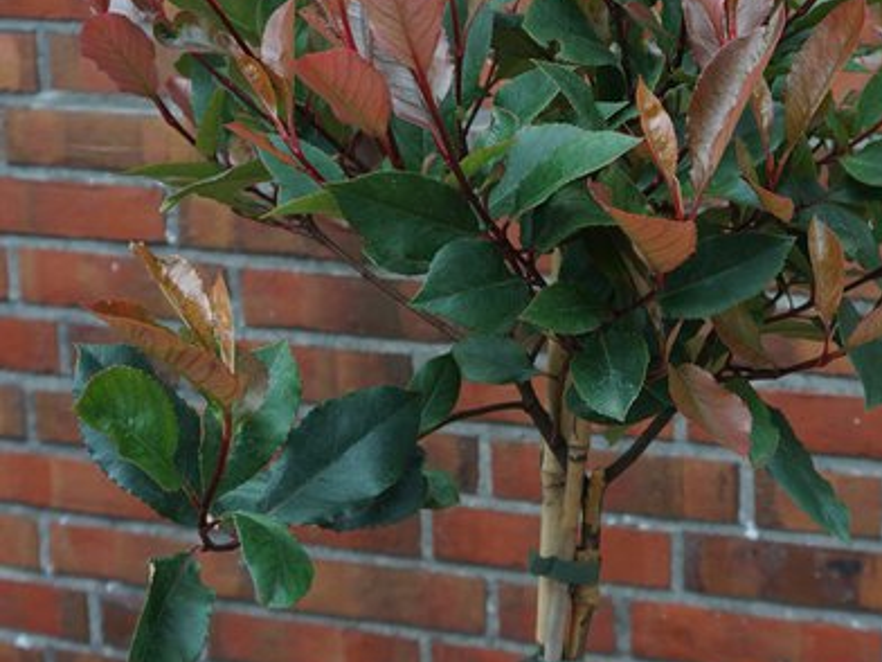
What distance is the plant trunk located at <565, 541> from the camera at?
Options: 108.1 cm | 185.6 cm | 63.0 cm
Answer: 108.1 cm
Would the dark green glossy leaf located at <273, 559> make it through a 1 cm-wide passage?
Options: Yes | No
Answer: No
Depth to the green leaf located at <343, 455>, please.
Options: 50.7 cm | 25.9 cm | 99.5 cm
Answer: 99.5 cm
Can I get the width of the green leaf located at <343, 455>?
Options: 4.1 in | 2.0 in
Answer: 2.0 in
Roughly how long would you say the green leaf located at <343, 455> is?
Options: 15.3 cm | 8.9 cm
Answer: 8.9 cm
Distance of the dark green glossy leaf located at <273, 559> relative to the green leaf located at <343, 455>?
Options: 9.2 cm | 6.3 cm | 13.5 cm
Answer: 9.2 cm
